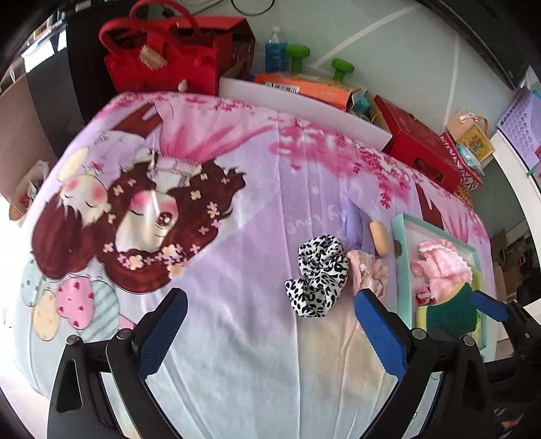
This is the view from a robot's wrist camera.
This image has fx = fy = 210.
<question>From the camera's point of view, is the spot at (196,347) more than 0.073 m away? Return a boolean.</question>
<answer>true</answer>
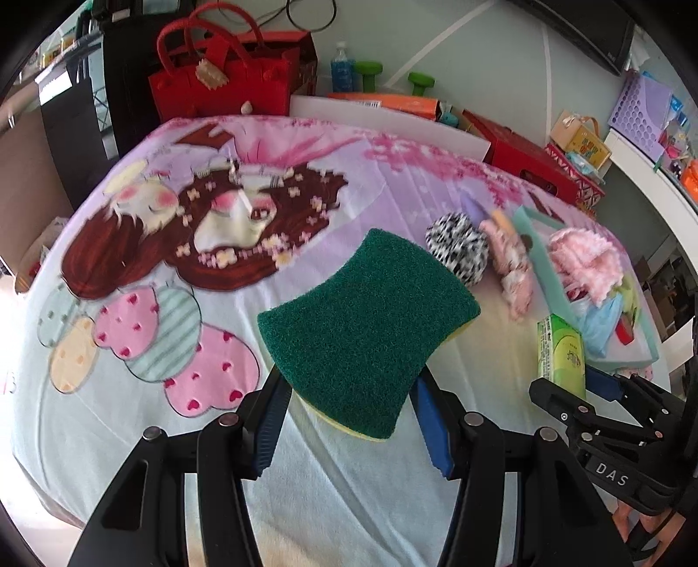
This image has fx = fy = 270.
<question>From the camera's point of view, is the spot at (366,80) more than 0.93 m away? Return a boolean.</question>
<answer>false</answer>
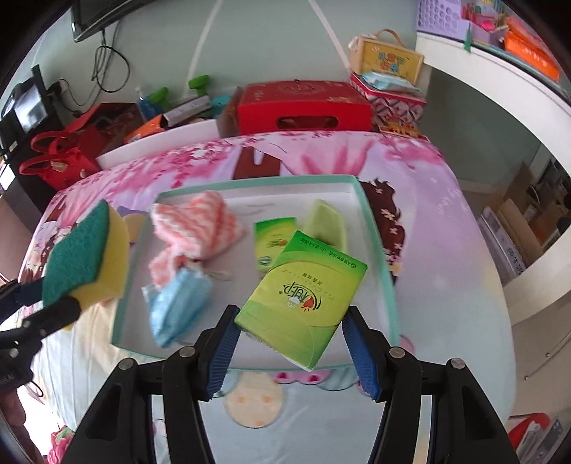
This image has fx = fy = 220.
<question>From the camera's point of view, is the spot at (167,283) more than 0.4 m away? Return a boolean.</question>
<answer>false</answer>
